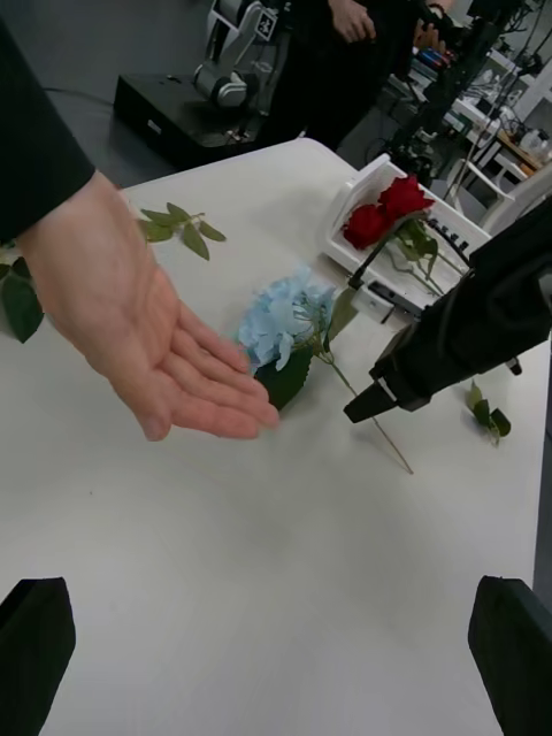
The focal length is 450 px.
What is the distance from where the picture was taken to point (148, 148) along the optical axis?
2186 mm

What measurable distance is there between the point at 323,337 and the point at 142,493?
279 mm

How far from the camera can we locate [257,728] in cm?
32.0

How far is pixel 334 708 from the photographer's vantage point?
0.349 m

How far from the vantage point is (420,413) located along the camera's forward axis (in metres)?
0.619

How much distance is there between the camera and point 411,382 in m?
0.447

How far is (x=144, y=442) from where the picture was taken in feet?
1.367

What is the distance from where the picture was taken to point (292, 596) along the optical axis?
1.276 feet

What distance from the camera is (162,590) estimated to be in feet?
1.142

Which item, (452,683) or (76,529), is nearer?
(76,529)

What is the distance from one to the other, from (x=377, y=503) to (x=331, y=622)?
14.2cm

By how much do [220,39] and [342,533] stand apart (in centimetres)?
237.7

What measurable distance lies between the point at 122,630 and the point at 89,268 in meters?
0.261

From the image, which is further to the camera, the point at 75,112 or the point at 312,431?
the point at 75,112

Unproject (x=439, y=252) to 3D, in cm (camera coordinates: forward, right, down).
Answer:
(90.1, 33.3, -23.3)

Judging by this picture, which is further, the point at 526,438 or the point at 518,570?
the point at 526,438

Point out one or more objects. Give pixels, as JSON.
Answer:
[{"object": "white plastic tray", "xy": [358, 198]}]

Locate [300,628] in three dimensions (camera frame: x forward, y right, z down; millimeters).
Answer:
(375, 23, 218)
